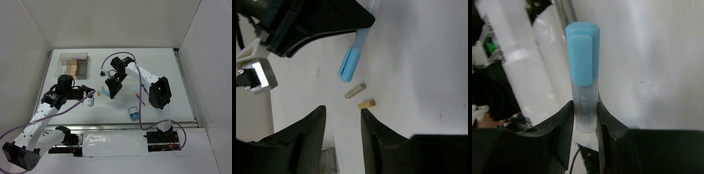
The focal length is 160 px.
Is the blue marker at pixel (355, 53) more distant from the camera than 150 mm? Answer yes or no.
Yes.

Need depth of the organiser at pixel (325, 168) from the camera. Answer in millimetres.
400 mm.

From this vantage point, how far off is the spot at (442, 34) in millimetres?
290 mm.

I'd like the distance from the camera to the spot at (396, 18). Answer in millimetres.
341 mm.

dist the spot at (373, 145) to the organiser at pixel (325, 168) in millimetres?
384 mm.

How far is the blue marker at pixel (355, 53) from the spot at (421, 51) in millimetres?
166 mm.

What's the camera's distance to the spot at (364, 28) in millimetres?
204 mm.

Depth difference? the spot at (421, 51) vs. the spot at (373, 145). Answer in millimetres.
241 mm.

